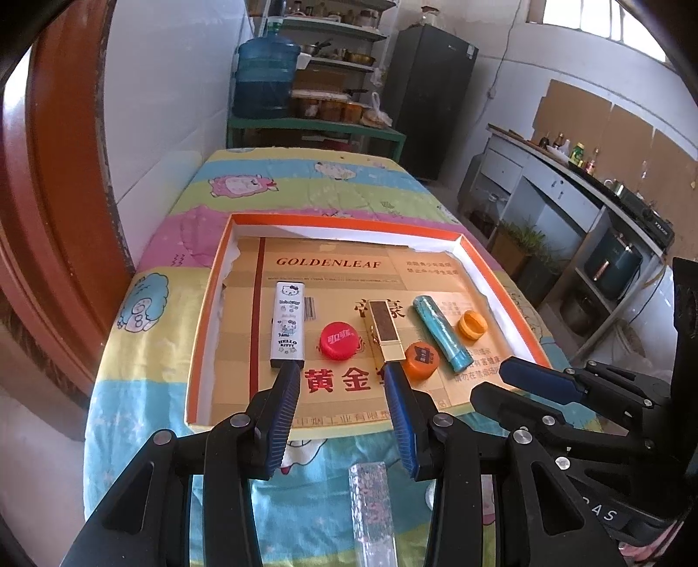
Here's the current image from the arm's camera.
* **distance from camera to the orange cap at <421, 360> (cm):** 20
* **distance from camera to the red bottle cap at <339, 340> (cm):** 20
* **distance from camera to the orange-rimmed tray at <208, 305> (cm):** 18
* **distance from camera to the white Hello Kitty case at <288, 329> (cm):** 20
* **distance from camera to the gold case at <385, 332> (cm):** 21
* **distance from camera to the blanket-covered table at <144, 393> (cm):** 15
